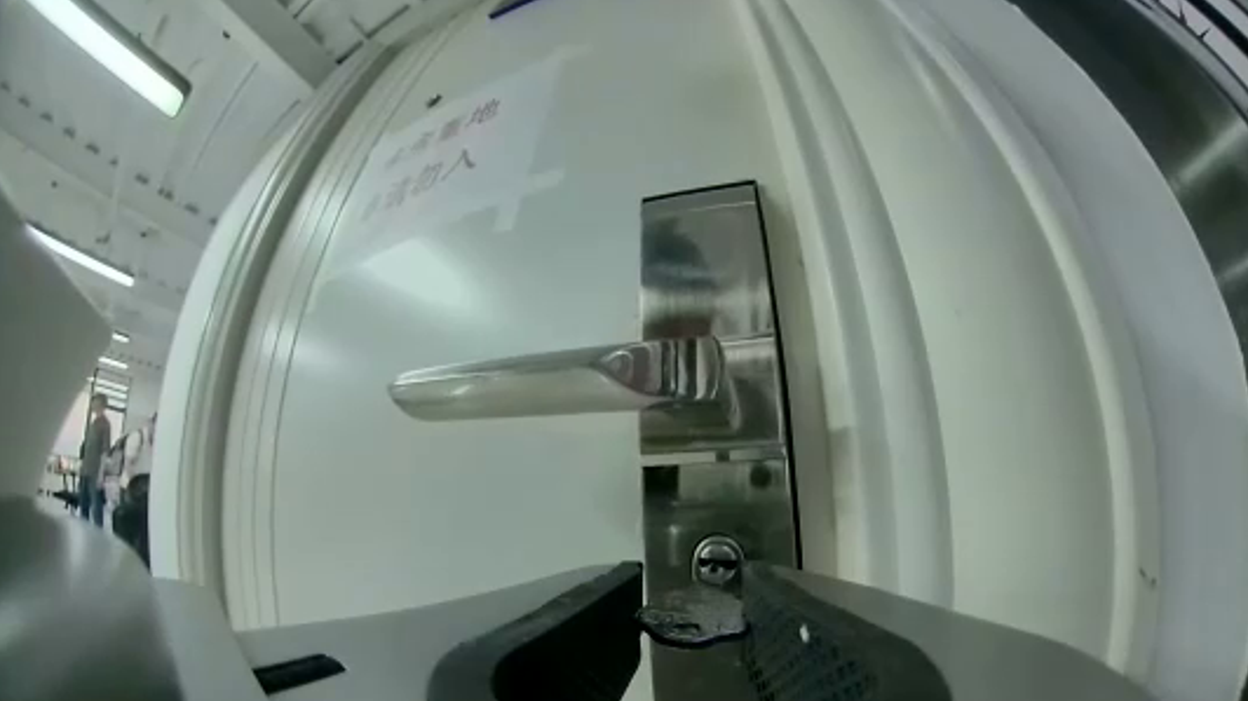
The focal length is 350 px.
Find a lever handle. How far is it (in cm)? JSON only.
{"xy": [639, 376], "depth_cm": 10.1}
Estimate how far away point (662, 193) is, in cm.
19.9
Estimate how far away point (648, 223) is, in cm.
19.0
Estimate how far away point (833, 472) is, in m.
0.134
